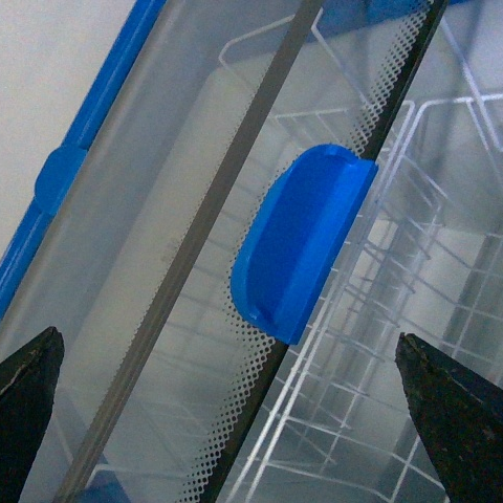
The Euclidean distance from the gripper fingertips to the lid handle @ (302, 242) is 8.2 cm.
